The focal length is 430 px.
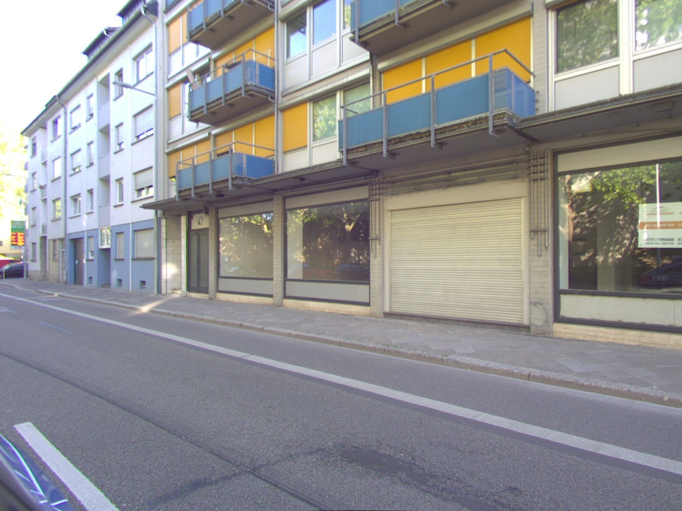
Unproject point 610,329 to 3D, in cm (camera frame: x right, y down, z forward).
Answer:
(457, 122, 699)

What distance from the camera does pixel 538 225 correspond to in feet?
25.5

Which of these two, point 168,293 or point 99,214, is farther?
point 99,214

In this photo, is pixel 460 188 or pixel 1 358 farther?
pixel 460 188

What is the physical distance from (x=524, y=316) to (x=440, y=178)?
3320 mm

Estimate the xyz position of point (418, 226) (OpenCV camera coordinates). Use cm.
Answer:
(180, -65, 978)

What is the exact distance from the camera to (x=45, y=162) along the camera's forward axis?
34.8 metres

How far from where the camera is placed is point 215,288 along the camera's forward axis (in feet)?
52.7

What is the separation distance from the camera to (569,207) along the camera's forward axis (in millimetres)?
8004

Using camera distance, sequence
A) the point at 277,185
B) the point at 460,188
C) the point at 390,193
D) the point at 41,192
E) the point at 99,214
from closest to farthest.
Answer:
the point at 460,188 → the point at 390,193 → the point at 277,185 → the point at 99,214 → the point at 41,192

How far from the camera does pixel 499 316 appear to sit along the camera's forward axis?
8394 millimetres

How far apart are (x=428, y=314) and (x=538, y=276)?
2.64m

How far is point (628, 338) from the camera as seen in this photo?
6.80 metres

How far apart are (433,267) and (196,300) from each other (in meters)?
10.5

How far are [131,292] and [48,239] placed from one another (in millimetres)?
16687

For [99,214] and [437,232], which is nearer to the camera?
[437,232]

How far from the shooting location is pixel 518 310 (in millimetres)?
8111

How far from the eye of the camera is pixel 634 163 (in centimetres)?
677

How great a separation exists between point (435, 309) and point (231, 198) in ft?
28.7

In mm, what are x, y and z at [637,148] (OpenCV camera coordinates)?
(4875, -1709, 6741)

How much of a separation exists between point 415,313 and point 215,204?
939 cm

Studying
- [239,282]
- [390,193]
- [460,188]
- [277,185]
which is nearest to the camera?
[460,188]

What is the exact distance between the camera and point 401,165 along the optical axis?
9.85 m
